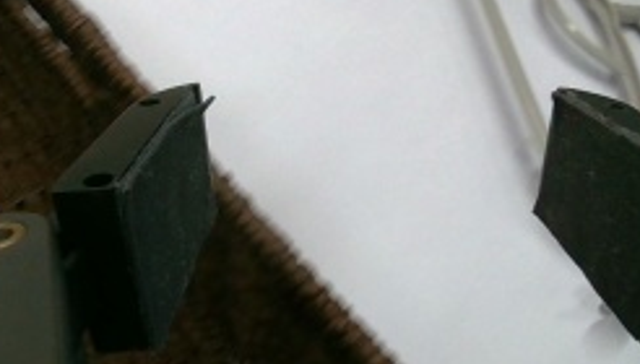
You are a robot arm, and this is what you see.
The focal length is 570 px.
the point at column 435, row 66 distance from lens ... 13.3 inches
the point at column 113, row 154 to the point at column 435, row 66 straight line ... 11.0 inches
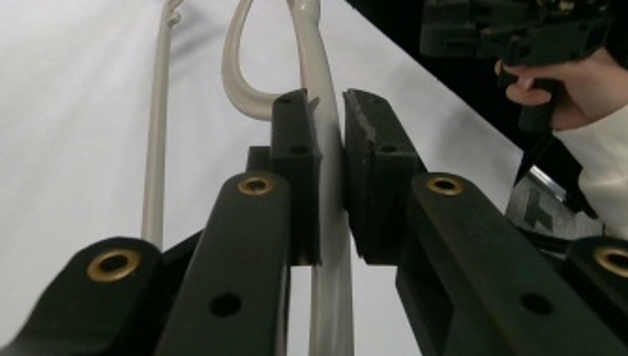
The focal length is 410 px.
the point at column 493, row 51 distance from lens ... 11.8 inches
the point at column 104, row 141 to the point at column 493, row 51 straight line ... 10.9 inches
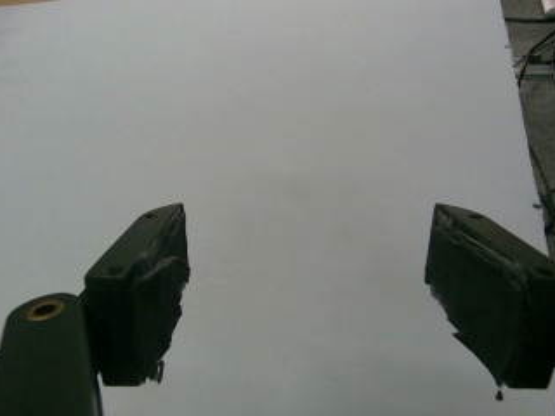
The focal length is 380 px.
the point at column 389, row 390 distance from lens ... 5.7 inches
the point at column 389, row 390 to the point at column 453, row 394 straight line ... 0.9 inches
